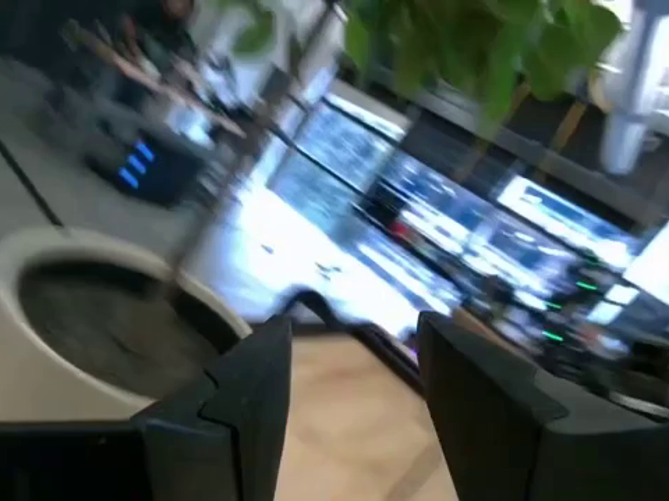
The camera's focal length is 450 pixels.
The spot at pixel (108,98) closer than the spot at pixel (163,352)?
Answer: No.
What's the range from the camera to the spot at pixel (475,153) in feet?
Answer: 13.0 ft.
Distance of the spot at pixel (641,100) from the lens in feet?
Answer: 10.3 ft.
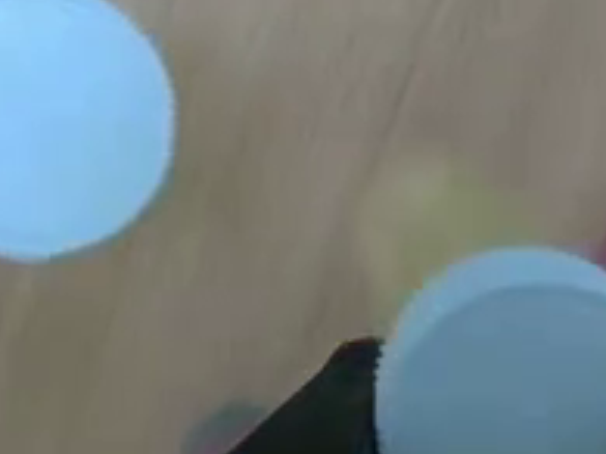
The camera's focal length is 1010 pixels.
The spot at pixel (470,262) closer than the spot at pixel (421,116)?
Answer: Yes.
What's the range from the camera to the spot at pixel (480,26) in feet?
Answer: 0.5 ft.
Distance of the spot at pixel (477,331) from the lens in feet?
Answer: 0.3 ft.
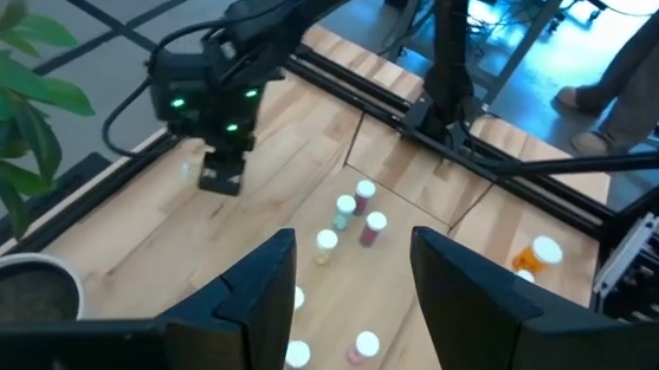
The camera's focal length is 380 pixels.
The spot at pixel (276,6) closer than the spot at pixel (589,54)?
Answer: Yes.
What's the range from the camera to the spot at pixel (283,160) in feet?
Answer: 2.3 ft.
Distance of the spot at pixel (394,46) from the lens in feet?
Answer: 7.1 ft.
